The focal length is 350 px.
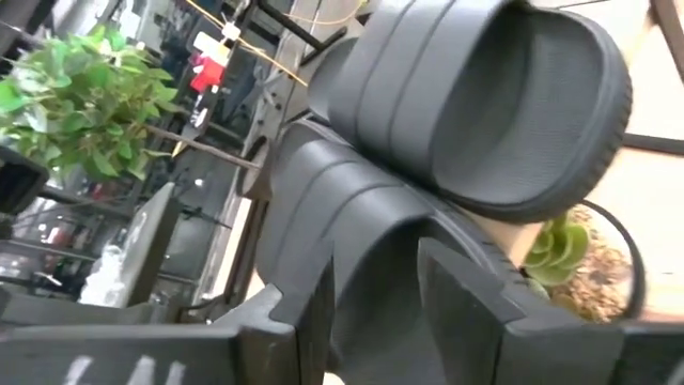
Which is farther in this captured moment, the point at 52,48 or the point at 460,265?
the point at 52,48

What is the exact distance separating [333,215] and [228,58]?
279.6cm

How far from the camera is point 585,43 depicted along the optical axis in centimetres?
12.6

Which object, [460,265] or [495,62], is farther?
[495,62]

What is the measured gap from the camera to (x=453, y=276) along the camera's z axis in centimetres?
7.8

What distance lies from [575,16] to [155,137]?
22.22 inches

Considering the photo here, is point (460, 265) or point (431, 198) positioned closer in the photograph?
point (460, 265)

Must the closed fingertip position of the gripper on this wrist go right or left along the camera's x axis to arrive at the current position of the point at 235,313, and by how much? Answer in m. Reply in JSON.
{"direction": "left", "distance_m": 0.031}

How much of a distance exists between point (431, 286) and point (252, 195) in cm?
55.6

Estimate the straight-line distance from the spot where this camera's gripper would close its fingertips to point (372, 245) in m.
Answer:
0.018

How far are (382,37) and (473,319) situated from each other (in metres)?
0.145

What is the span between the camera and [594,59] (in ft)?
0.397

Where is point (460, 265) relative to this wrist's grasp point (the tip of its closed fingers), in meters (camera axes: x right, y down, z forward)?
(0.016, -0.001, -0.025)

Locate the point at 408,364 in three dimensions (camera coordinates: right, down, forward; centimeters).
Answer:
(2.5, 7.0, 14.2)

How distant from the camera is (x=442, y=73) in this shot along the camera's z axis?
0.481 feet

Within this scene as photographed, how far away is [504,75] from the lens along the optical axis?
6.13 inches

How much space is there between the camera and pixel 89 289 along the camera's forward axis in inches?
45.42

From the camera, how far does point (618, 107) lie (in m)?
0.112

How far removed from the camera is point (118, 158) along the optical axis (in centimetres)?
49.5

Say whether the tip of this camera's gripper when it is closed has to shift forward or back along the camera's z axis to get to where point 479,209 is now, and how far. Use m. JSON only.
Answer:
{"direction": "forward", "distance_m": 0.037}

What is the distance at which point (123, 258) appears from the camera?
1.142 m

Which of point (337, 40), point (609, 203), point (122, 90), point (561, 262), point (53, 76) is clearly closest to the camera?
point (561, 262)

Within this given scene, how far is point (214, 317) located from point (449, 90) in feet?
2.235

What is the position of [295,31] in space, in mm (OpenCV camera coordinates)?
(-535, -1625, 3490)

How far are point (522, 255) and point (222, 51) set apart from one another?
287.4cm

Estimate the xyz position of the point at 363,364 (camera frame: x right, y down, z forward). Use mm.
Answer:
(7, 76, 153)

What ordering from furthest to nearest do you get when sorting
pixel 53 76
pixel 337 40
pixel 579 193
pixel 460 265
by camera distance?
pixel 337 40
pixel 53 76
pixel 579 193
pixel 460 265
